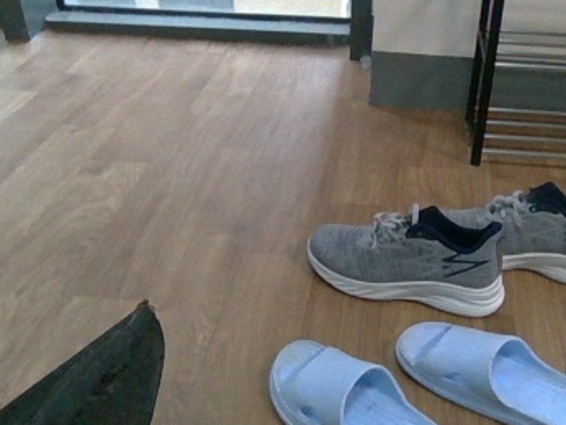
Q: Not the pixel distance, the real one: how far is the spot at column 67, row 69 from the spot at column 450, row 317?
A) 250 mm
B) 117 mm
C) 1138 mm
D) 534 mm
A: C
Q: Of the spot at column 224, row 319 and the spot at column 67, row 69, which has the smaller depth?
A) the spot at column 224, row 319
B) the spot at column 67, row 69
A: A
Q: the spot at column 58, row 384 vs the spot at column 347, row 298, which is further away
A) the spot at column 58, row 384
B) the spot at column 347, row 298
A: B
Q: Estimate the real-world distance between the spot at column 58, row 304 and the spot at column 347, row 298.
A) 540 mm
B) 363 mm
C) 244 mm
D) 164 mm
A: B
